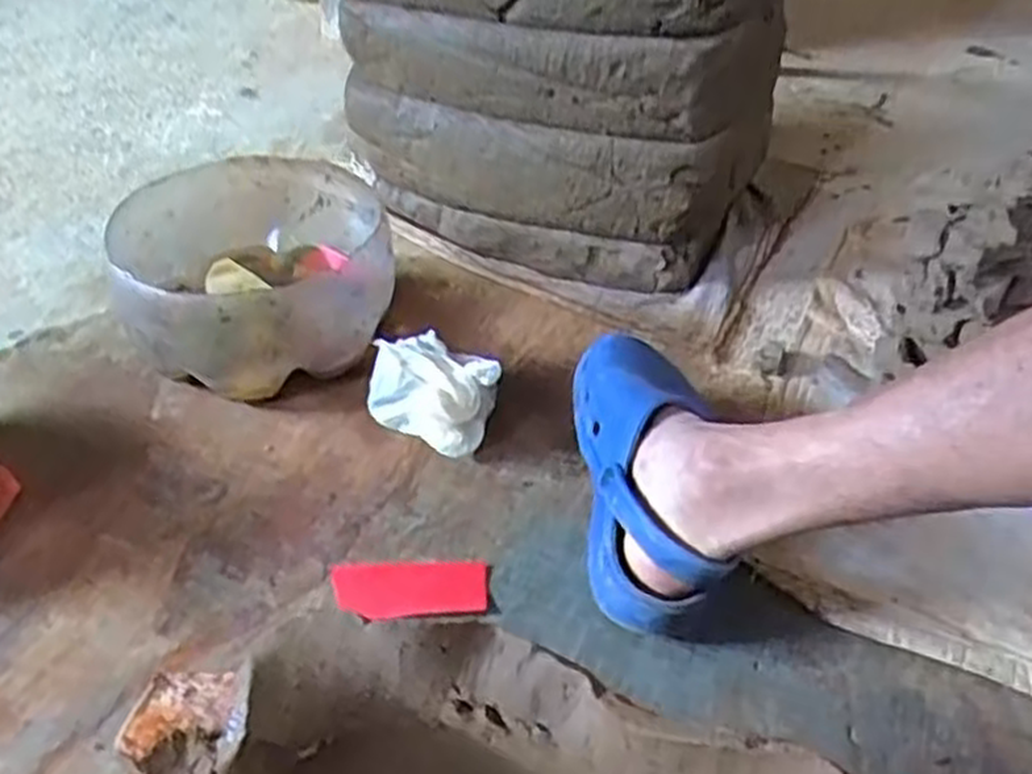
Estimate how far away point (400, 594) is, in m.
0.670
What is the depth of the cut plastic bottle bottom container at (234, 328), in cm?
85.4
